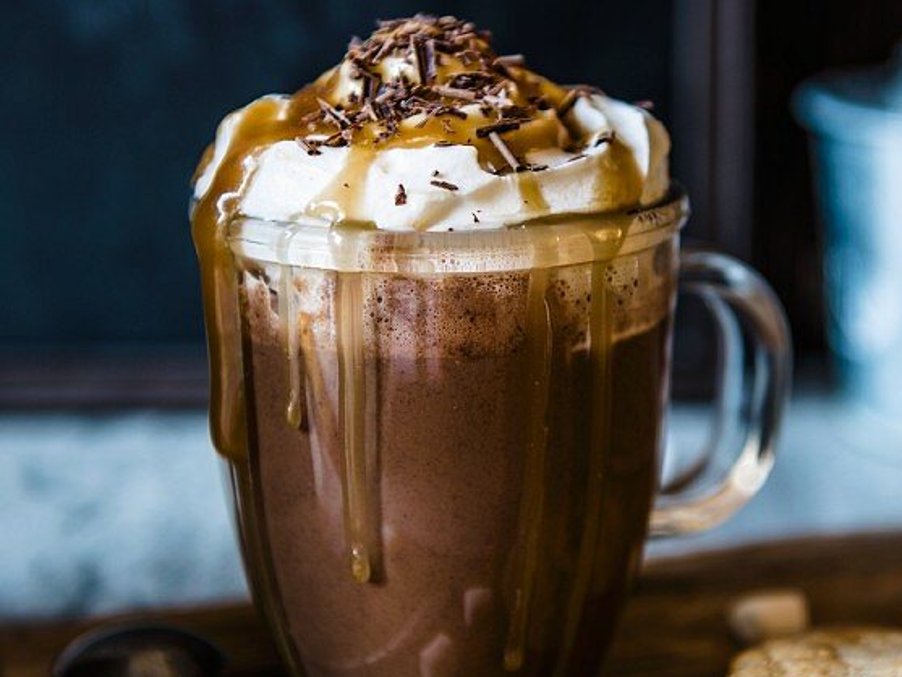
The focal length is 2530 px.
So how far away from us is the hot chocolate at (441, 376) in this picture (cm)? 45.5 cm.
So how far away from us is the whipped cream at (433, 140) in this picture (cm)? 45.3 cm.
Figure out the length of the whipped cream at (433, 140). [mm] 82 mm.
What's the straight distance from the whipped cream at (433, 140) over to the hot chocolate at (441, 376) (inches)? 1.7 in.
